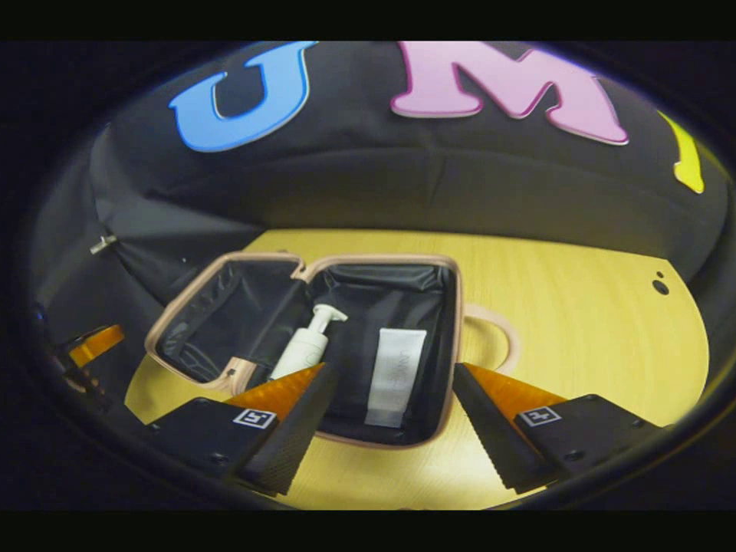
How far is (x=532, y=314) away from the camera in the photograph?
27.6 centimetres

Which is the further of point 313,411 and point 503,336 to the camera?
point 503,336

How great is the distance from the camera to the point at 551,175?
24.4 centimetres

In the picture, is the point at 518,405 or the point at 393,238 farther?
the point at 393,238

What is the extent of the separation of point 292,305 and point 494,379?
257 mm

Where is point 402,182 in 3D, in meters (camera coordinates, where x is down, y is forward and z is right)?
(-0.190, 0.375, 0.057)

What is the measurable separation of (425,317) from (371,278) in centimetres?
10.2

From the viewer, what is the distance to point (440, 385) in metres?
0.190

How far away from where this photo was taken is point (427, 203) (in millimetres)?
411

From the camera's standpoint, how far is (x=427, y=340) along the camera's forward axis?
26.7cm

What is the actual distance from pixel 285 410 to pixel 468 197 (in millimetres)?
426

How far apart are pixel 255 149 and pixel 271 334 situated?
0.398m

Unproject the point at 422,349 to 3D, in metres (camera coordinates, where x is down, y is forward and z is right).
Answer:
(0.099, 0.258, 0.063)

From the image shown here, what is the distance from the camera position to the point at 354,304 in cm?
33.9

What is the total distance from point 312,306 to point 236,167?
376 millimetres

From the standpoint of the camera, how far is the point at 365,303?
13.33 inches

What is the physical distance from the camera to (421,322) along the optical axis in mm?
294

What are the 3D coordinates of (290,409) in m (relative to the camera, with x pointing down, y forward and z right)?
(0.067, 0.083, -0.037)

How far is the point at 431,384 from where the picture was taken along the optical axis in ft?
0.687

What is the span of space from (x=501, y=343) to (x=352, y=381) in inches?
7.83

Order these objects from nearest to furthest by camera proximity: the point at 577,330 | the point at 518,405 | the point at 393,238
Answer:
the point at 518,405, the point at 577,330, the point at 393,238

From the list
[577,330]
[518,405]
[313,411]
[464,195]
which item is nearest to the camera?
[518,405]
